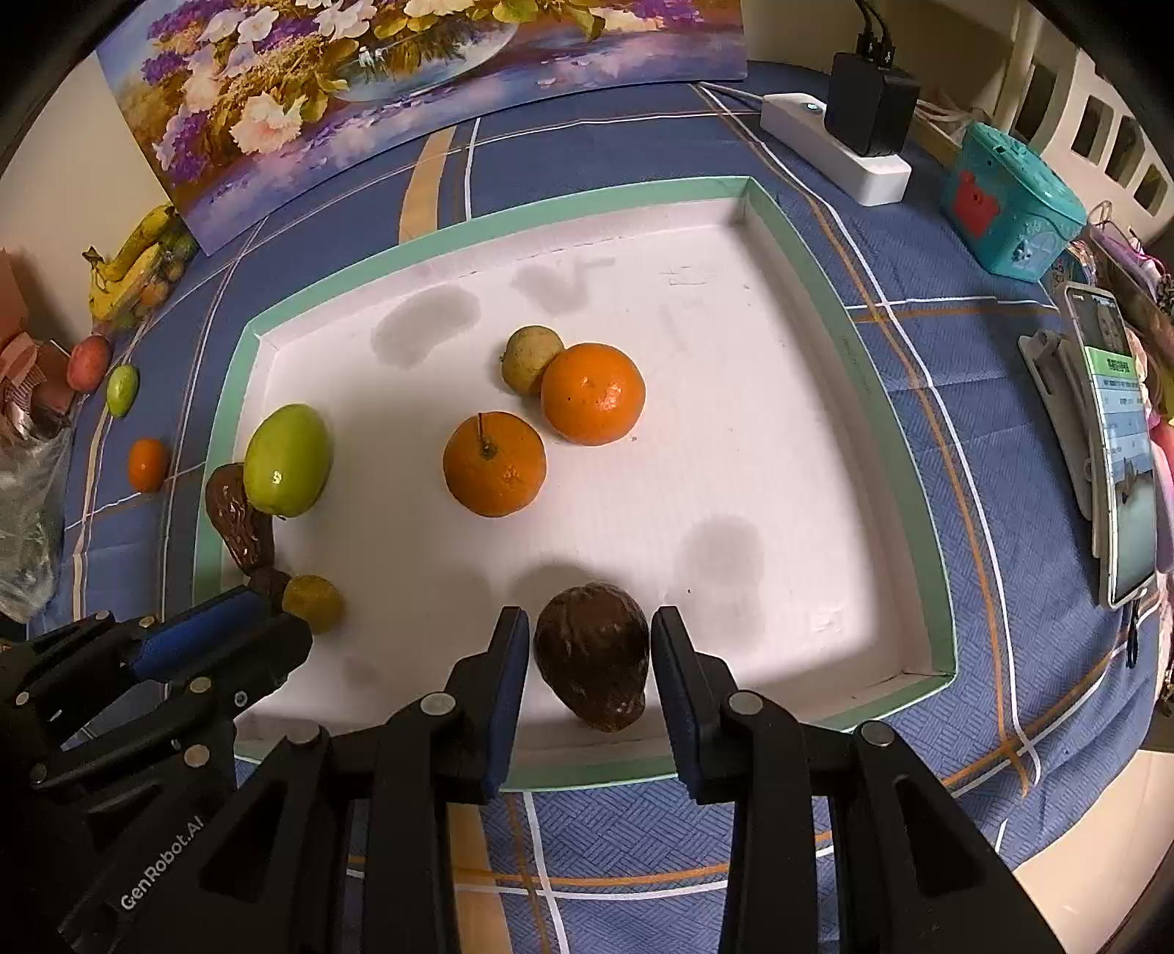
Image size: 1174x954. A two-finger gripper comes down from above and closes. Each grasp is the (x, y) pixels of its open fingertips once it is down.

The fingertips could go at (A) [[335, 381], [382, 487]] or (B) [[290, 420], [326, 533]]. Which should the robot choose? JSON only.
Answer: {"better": "B", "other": "slips"}

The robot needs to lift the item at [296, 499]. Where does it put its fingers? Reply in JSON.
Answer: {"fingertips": [[279, 539], [329, 403]]}

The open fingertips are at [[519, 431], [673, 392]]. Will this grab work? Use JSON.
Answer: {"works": false, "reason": "blocked"}

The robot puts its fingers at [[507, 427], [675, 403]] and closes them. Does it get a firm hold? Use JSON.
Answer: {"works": false, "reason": "blocked"}

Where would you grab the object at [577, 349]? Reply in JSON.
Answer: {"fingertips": [[545, 347], [657, 488]]}

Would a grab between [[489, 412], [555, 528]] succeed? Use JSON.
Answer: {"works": true}

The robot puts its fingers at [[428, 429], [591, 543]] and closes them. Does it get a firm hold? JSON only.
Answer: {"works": true}

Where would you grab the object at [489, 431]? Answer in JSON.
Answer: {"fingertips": [[484, 399], [537, 564]]}

